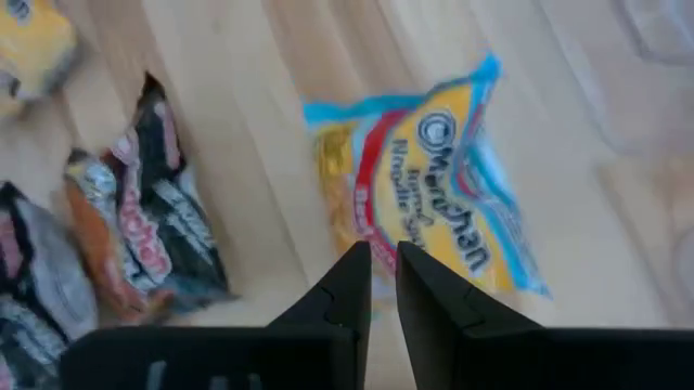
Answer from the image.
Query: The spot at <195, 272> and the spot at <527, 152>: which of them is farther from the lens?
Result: the spot at <527, 152>
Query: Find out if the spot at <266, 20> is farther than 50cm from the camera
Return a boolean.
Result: false
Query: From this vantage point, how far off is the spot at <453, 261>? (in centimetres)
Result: 17.7cm
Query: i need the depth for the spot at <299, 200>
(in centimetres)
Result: 24.9cm
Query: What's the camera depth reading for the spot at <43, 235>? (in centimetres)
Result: 22.9cm
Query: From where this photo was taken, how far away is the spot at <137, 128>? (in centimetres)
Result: 20.7cm
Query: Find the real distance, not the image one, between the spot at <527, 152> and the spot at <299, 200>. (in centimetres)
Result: 15.8cm
